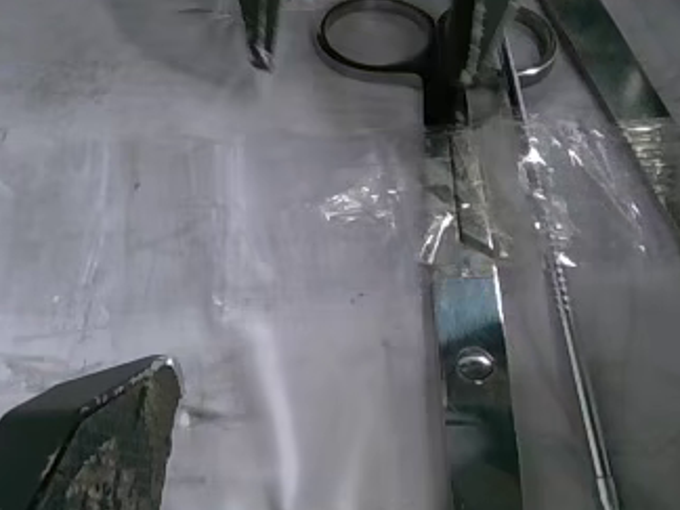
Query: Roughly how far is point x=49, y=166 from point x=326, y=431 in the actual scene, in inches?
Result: 3
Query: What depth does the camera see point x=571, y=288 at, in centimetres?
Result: 12
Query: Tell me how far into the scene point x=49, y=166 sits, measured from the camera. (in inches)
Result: 6
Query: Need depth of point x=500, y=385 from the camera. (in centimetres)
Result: 11
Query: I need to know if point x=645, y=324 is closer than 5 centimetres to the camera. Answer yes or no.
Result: No
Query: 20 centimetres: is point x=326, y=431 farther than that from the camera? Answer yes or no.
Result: No
